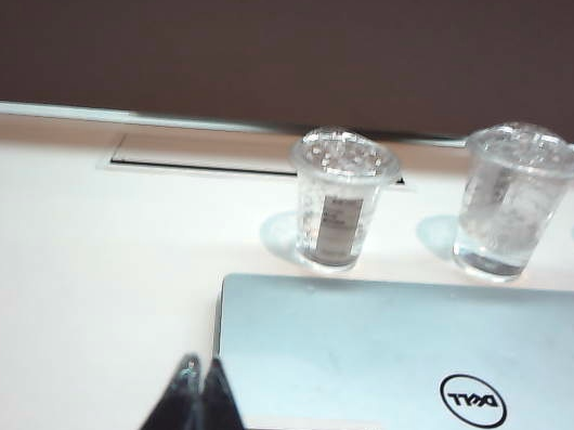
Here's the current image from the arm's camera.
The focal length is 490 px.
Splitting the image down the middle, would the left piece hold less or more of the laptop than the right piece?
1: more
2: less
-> 2
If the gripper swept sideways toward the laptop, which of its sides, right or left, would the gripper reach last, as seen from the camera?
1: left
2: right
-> 2
